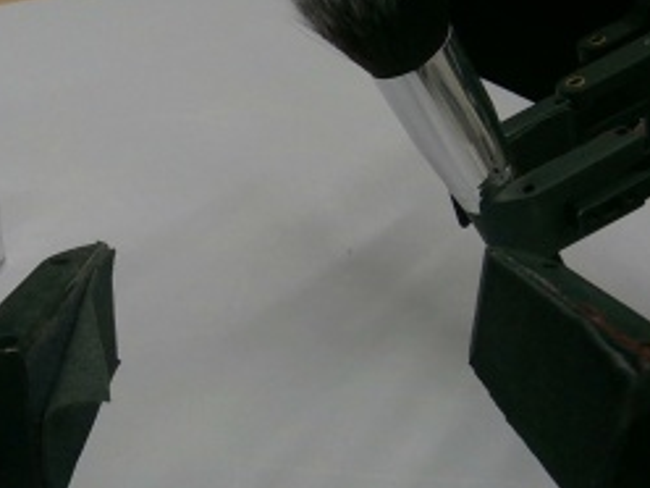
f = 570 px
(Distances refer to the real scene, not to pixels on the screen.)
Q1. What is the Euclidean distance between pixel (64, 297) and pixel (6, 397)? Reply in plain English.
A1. A straight line from pixel (64, 297) to pixel (6, 397) would be 17 mm long.

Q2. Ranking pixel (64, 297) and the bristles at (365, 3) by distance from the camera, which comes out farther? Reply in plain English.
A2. Checking pixel (64, 297) against the bristles at (365, 3), the farther from the camera turns out to be the bristles at (365, 3).

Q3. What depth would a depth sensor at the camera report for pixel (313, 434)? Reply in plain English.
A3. The photo places pixel (313, 434) at a depth of 199 mm.

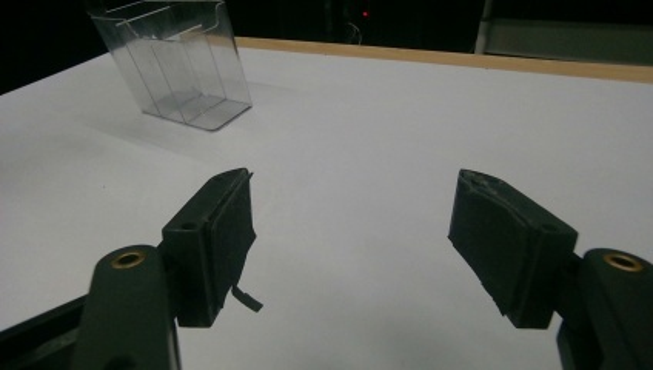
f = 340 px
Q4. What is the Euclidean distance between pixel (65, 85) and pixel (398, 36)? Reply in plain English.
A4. A straight line from pixel (65, 85) to pixel (398, 36) would be 1475 mm long.

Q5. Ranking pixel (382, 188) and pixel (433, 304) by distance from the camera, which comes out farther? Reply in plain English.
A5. Checking pixel (382, 188) against pixel (433, 304), the farther from the camera turns out to be pixel (382, 188).

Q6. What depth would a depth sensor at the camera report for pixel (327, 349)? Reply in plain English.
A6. The photo places pixel (327, 349) at a depth of 153 mm.

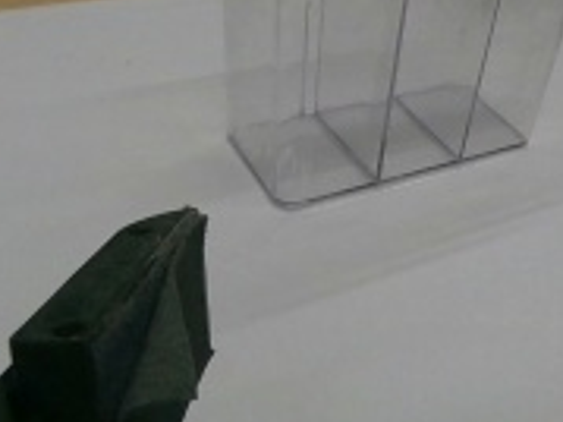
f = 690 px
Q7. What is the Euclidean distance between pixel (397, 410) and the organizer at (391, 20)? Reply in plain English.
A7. A straight line from pixel (397, 410) to the organizer at (391, 20) would be 126 mm long.

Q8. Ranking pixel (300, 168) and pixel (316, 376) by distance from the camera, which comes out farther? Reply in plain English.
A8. Checking pixel (300, 168) against pixel (316, 376), the farther from the camera turns out to be pixel (300, 168).

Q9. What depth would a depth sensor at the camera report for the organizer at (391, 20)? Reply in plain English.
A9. The photo places the organizer at (391, 20) at a depth of 226 mm.

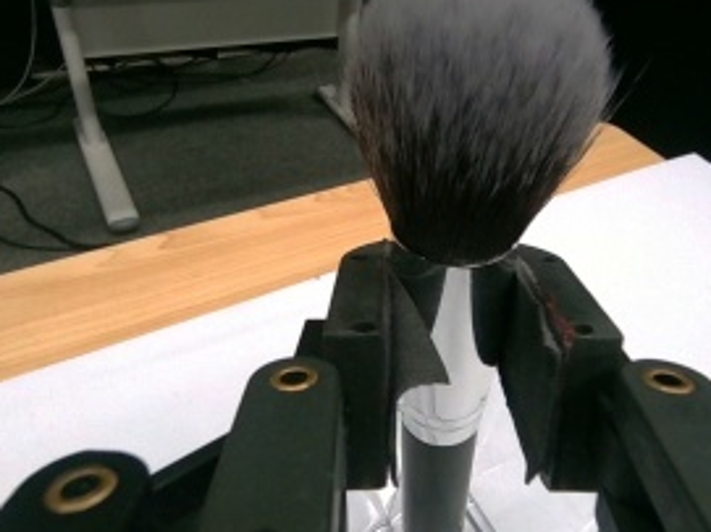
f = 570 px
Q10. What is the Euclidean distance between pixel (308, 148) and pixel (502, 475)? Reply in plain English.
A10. A straight line from pixel (308, 148) to pixel (502, 475) would be 1476 mm long.

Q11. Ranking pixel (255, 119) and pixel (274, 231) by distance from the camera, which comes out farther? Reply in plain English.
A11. Checking pixel (255, 119) against pixel (274, 231), the farther from the camera turns out to be pixel (255, 119).

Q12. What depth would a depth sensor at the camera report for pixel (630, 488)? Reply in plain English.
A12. The photo places pixel (630, 488) at a depth of 67 mm.

